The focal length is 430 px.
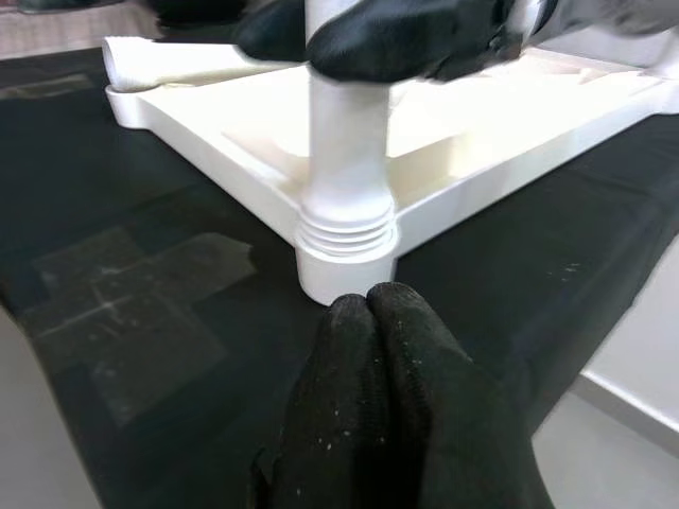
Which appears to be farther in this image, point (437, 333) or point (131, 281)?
point (131, 281)

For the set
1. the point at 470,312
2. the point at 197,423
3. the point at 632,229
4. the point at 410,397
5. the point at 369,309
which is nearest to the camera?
the point at 410,397

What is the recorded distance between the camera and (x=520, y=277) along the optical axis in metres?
0.231

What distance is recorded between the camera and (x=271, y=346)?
190 mm

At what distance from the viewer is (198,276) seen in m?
0.225

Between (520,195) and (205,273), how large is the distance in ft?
0.694

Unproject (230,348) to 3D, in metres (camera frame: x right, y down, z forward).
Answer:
(-0.048, 0.041, 0.188)

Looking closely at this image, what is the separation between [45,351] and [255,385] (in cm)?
9.2

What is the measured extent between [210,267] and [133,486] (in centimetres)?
11.4

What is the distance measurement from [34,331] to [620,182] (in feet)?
1.231

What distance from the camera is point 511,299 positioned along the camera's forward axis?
0.218 m

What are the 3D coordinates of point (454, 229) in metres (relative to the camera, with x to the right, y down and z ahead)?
(0.067, -0.015, 0.257)

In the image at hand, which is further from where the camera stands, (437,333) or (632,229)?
(632,229)

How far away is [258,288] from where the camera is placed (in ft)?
0.718

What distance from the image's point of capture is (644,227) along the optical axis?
276 millimetres

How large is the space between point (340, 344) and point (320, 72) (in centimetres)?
8.8

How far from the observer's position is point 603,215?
11.14 inches

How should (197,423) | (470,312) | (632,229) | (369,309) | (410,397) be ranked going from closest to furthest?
(410,397) → (369,309) → (197,423) → (470,312) → (632,229)

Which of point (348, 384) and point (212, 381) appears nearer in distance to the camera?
point (348, 384)

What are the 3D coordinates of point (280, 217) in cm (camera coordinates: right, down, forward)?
(-3.3, -2.0, 23.7)

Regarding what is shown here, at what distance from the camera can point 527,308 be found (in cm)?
21.4

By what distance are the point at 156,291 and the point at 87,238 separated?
6.9 cm

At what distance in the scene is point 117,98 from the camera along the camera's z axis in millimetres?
351
